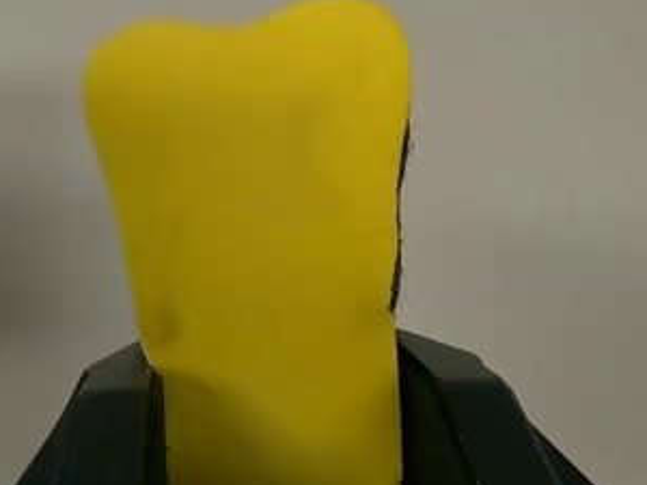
Operator: Estimate depth: pixel (x=199, y=78). Tell me briefly.
Robot: Its depth is about 3.6 inches.
Operator: What depth does the camera see pixel (x=132, y=462) at? Tell me briefly.
Robot: It's about 2.7 inches away.
Operator: Pixel (x=391, y=203) — depth? Tell me briefly.
Robot: 3.6 inches, roughly.
Operator: Find the distance between pixel (x=130, y=119) and the camera. Tell me briefly.
Robot: It's about 3.6 inches away.
Operator: Distance of pixel (x=182, y=402) from the lens? Tell me briefly.
Robot: Roughly 3.3 inches.
Operator: Along the viewing direction, how far away is pixel (x=320, y=333)? Tell me briefly.
Robot: 3.4 inches, roughly.
